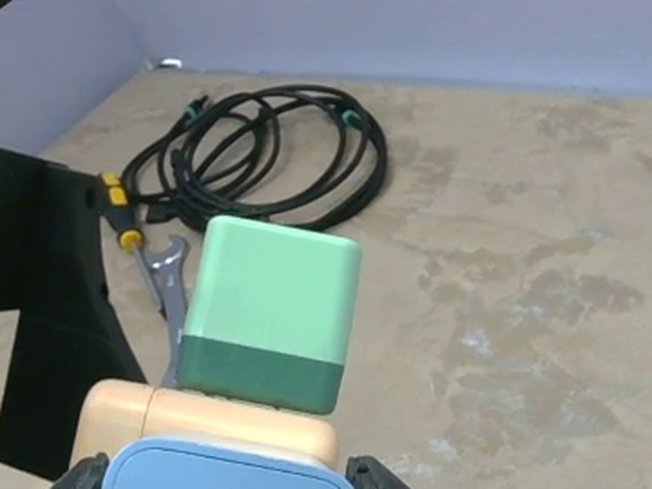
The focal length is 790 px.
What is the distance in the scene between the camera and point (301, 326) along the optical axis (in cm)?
19.0

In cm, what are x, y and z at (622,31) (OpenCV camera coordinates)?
(20.5, -14.7, 59.4)

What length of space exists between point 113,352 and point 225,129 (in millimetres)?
488

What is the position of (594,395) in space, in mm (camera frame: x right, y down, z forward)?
(131, 75, 395)

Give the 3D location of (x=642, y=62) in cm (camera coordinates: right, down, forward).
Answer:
(22.1, -12.7, 59.8)

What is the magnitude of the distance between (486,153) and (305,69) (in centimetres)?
27.2

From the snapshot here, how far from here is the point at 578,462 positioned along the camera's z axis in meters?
0.368

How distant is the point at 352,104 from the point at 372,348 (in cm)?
25.0

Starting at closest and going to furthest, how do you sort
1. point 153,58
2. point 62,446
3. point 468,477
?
point 62,446 < point 468,477 < point 153,58

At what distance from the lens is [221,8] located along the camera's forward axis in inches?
31.42

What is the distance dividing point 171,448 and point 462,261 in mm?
388

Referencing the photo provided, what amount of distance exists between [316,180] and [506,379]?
24.7 cm

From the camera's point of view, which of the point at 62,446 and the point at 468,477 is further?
the point at 468,477

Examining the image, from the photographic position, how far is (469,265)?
49.0cm

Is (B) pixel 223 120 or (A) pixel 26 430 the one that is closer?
(A) pixel 26 430

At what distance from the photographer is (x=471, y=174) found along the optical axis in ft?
1.837

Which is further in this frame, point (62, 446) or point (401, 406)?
point (401, 406)

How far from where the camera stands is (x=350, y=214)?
55.9cm

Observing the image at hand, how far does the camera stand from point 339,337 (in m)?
0.192

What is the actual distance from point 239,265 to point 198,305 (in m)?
0.014

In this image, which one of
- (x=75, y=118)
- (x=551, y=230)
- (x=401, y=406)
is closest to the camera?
(x=401, y=406)

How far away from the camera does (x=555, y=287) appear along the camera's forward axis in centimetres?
45.9

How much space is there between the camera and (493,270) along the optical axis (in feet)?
1.579
